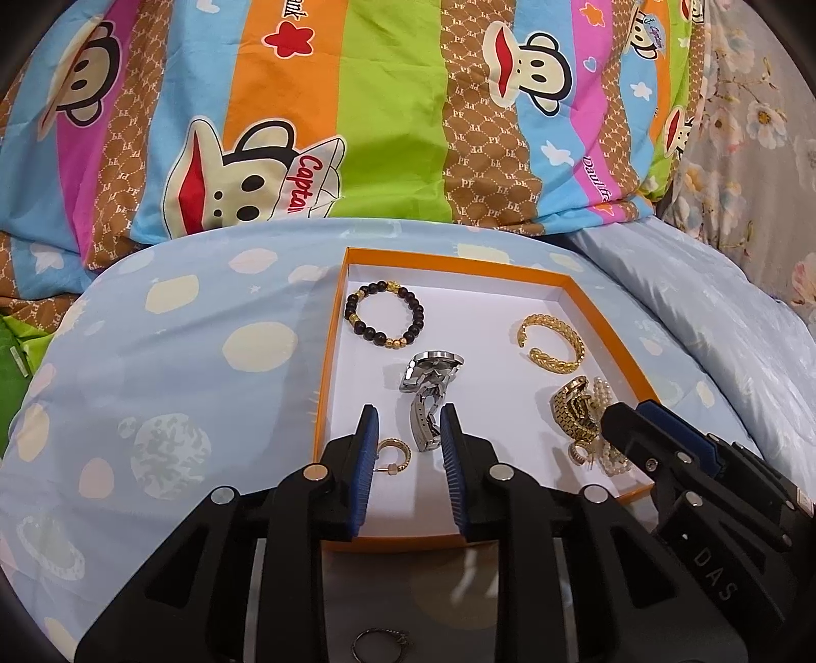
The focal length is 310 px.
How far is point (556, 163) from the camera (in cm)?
40.5
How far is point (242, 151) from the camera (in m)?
0.265
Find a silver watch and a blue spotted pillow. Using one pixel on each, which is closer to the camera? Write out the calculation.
Silver watch: at (429, 388), depth ≈ 16.9 cm
Blue spotted pillow: at (169, 388), depth ≈ 14.3 cm
Depths: 14.3 < 16.9
Closer: blue spotted pillow
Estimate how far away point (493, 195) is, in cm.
38.0
